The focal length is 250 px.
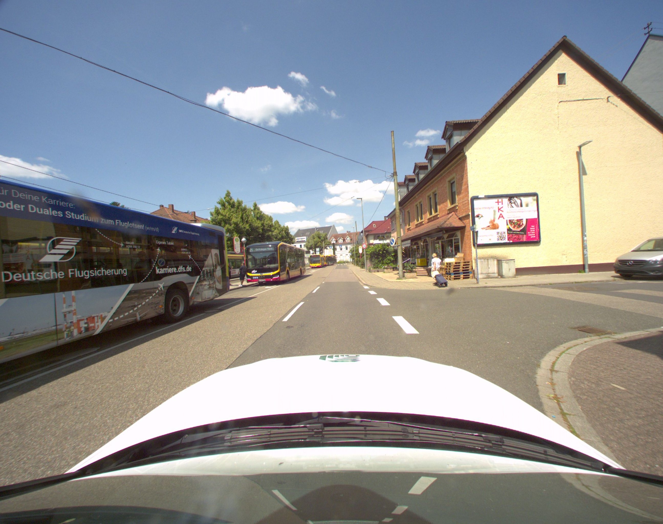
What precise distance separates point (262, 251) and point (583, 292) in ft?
55.9

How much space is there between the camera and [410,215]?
85.3ft

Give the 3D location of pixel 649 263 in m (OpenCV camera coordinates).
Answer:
(13.60, 0.12, 10.78)

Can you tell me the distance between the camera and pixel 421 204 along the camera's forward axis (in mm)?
22905

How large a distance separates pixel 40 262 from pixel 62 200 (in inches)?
50.4

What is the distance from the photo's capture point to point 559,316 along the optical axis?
19.3 ft

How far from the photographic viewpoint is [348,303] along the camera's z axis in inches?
338

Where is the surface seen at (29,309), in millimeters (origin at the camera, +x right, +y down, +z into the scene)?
(-4602, 729, 3716)

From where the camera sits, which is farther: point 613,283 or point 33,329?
point 613,283

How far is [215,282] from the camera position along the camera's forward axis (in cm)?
915

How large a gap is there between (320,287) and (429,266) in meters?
8.37

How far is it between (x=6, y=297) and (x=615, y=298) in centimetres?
1337

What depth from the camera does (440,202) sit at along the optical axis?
18225mm

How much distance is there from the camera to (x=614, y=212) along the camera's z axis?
14126mm

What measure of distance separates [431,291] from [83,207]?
1127cm

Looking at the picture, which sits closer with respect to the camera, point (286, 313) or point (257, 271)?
point (286, 313)

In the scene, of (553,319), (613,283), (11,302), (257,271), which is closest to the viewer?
(11,302)

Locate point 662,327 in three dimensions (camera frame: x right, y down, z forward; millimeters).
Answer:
(6151, 1242, 4672)

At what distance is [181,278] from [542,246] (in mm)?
17684

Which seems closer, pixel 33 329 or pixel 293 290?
pixel 33 329

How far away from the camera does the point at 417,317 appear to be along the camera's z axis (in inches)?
247

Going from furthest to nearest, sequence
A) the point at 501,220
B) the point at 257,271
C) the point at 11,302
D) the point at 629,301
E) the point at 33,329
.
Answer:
the point at 257,271 → the point at 501,220 → the point at 629,301 → the point at 33,329 → the point at 11,302

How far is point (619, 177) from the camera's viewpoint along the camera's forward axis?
555 inches
